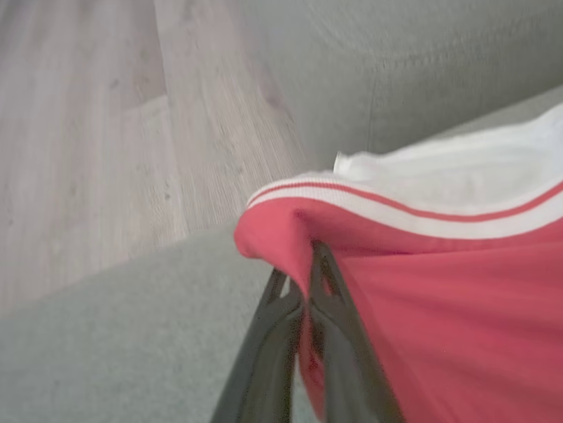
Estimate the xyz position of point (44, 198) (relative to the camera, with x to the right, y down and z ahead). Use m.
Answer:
(-0.562, -0.031, 0.844)

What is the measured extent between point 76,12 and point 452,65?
154.5cm

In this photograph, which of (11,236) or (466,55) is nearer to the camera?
(466,55)

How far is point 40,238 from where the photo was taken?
2.571 feet

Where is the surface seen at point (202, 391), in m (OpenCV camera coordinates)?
(-0.034, 0.078, 0.145)

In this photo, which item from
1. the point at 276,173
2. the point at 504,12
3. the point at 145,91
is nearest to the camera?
the point at 504,12

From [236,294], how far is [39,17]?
177.1 cm

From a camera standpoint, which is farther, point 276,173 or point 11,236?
point 11,236

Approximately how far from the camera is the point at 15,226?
32.47 inches

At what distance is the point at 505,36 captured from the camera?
0.879ft

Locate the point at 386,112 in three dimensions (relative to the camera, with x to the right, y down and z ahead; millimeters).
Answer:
(93, -87, 298)

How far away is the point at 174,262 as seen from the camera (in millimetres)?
194

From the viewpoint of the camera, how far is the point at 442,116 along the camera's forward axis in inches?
11.58

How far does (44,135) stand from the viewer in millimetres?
977

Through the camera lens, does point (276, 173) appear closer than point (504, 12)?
No

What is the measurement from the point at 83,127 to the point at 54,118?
14.0 centimetres

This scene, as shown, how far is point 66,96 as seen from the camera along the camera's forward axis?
1046 millimetres

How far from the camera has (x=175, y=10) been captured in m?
1.14

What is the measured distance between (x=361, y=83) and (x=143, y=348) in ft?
0.86

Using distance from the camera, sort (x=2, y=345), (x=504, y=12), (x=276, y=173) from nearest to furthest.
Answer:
(x=2, y=345), (x=504, y=12), (x=276, y=173)

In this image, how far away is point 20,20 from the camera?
1.47 meters

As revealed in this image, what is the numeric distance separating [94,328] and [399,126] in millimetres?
273

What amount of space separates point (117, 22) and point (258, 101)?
747 millimetres
